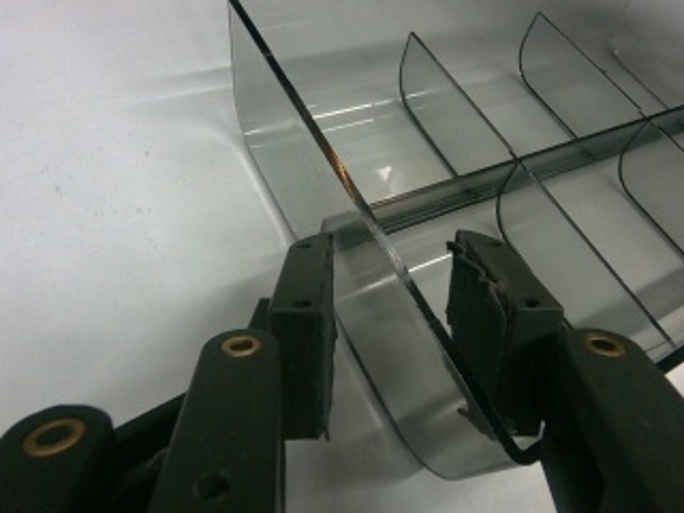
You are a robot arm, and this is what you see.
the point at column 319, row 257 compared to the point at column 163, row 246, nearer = point at column 319, row 257
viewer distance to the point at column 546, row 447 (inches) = 2.7
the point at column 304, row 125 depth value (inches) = 3.4
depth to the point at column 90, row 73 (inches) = 6.1
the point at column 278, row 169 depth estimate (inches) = 4.6
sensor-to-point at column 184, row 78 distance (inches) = 6.3
